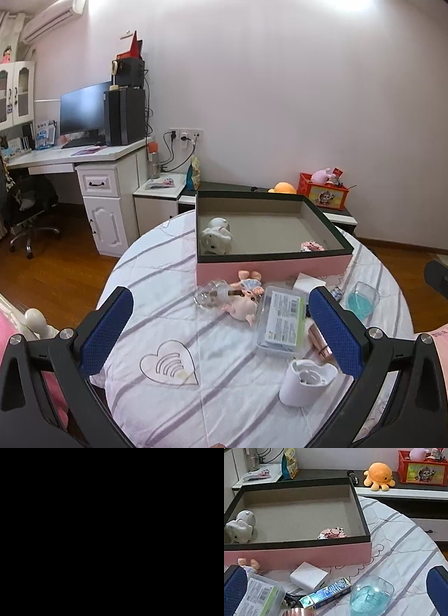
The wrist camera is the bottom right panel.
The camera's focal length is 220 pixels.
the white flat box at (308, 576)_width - 4 centimetres
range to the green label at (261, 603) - 25 centimetres
